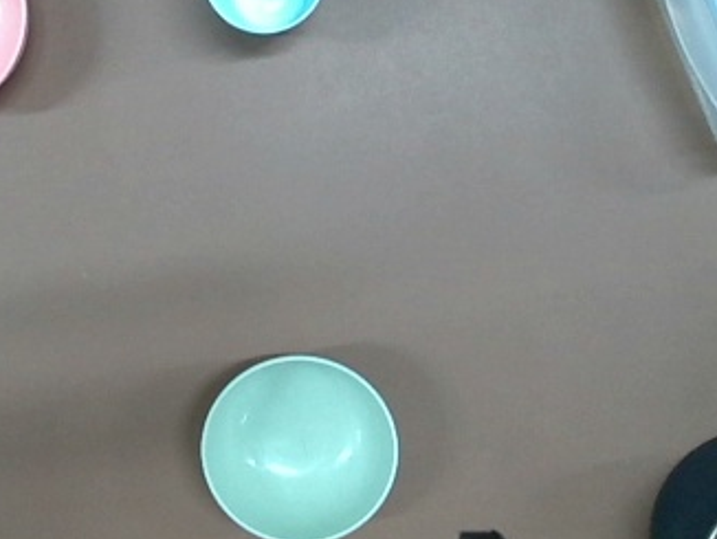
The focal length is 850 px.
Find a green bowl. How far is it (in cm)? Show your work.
Position in the image: (298, 430)
Edges: (203, 451), (396, 451)
Span in the image = 396 - 203 = 193 px
Physical span ≈ 13.8 cm
Depth = focal length × physical span / span in the image = 850 × 13.8 / 193 = 60.8 cm
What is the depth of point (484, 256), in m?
0.610
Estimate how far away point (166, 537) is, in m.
0.644
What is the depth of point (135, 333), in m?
0.627
